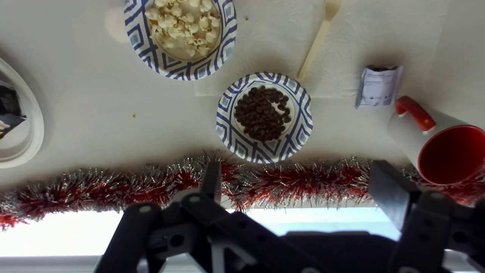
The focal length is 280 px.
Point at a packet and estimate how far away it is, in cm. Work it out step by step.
Pixel: (377, 89)
Edge pixels: (374, 107), (383, 66)
Apparent size = √((383 − 374)² + (107 − 66)²) = 42 px
Actual size ≈ 6.4 cm
Distance from the camera = focal length × actual size / apparent size = 280 × 6.4 / 42 = 42.7 cm
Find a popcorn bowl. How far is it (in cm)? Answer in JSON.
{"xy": [181, 70], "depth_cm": 40.2}
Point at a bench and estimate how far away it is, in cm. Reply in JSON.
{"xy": [94, 94], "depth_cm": 45.5}
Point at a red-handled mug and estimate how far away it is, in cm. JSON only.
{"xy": [426, 138], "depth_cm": 36.2}
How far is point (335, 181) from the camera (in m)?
0.475
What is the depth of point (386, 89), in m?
0.417
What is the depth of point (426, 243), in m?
0.082
